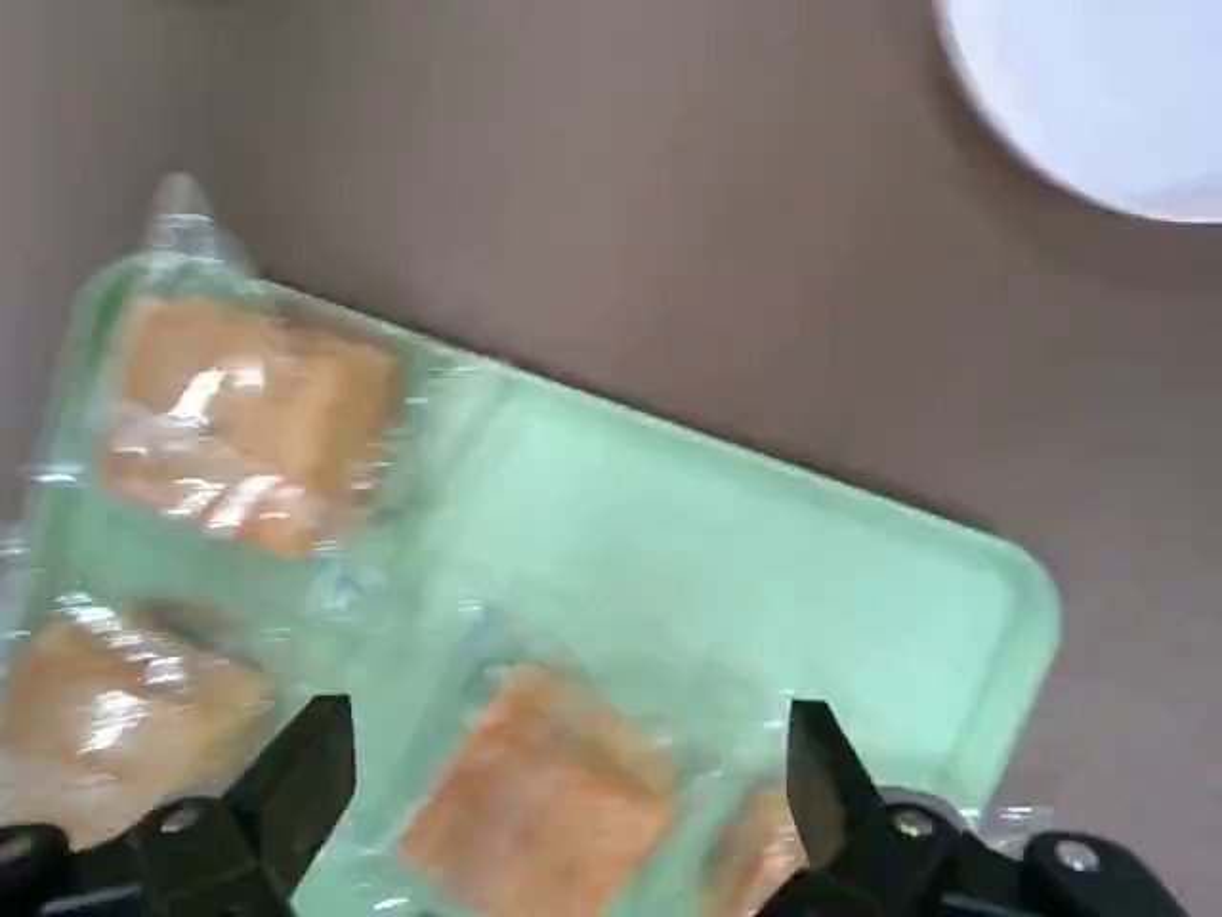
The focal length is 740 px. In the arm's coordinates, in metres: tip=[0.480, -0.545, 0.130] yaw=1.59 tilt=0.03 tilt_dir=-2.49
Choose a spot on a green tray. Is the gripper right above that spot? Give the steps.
Green tray: at (631, 533)
Where the gripper would land: (604, 566)
Offset right in the image: about 0.010 m
Offset up in the image: about 0.013 m
Image right, in the arm's axes = (cos(yaw), sin(yaw)) = (cos(1.59), sin(1.59)) = (-0.019, 1.000)
Image up, in the arm's axes = (-sin(yaw), cos(yaw)) = (-1.000, -0.019)
Move = offset right * image right + offset up * image up = 0.010 * (-0.019, 1.000) + 0.013 * (-1.000, -0.019) = (-0.013, 0.010) m
New position = tip + move = (0.480, -0.545) + (-0.013, 0.010) = (0.467, -0.535) m
Distance to move = sqrt((-0.013)^2 + 0.010^2) = 0.016 m
Lined up (within 0.02 m)? 0.016 < 0.02, so yes
